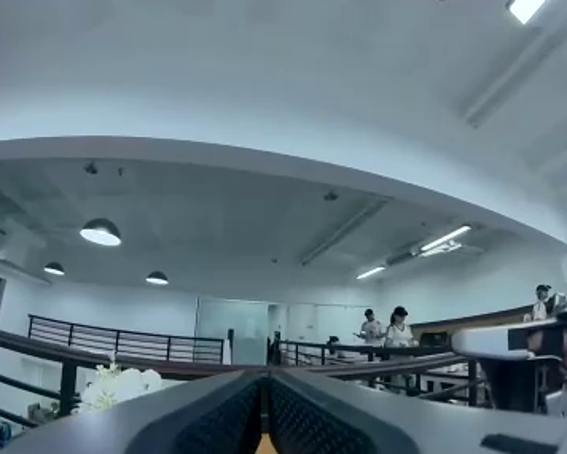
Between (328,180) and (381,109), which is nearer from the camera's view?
(328,180)

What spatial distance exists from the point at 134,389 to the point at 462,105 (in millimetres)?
3838

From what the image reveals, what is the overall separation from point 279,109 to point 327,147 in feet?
1.394

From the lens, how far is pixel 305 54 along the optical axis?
2.004 metres

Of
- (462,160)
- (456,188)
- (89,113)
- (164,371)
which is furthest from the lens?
(462,160)

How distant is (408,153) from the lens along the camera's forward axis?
1.782 meters

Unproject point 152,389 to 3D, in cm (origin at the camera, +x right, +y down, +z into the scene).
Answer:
(-21.7, 26.8, 31.0)

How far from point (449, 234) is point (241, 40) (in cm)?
456.2

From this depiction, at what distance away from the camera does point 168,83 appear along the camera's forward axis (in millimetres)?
1451

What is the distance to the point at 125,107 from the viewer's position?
1274 millimetres

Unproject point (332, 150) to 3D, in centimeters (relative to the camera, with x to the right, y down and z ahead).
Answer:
(31.0, -49.0, 151.8)

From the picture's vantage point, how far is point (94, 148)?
1.203 m

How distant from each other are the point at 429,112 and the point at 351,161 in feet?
5.023

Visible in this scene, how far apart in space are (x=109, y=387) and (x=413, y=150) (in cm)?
221.1

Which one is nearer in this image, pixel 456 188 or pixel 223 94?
pixel 223 94

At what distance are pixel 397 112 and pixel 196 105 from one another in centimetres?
170.6

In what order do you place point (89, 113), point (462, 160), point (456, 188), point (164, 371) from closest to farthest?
point (164, 371) → point (89, 113) → point (456, 188) → point (462, 160)

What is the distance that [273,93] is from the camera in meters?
1.650

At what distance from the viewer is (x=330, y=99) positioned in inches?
70.93

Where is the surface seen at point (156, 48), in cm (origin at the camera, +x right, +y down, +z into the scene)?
(-98.4, -149.0, 160.2)

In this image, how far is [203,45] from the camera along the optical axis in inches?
68.06

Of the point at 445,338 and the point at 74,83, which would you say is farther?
the point at 445,338

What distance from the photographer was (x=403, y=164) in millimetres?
1685
